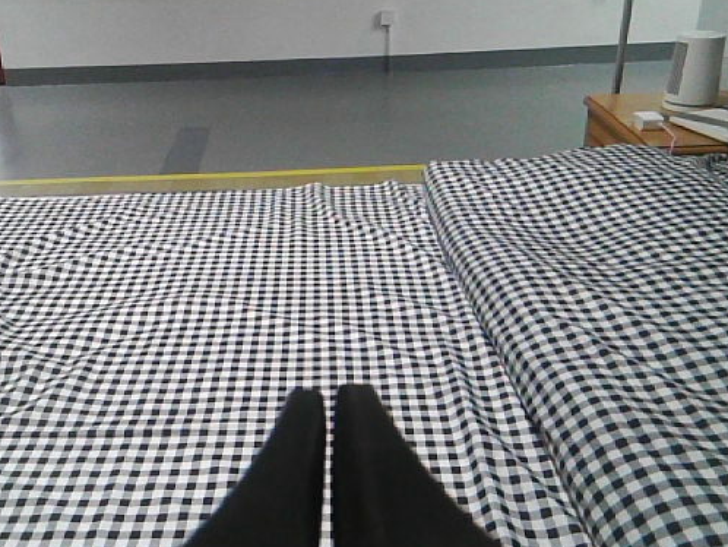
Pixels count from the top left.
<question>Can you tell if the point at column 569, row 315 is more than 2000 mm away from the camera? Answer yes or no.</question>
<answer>No</answer>
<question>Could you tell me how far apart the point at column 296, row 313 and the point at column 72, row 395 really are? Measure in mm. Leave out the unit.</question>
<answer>319</answer>
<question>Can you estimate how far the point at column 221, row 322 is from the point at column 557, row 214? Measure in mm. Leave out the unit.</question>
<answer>564</answer>
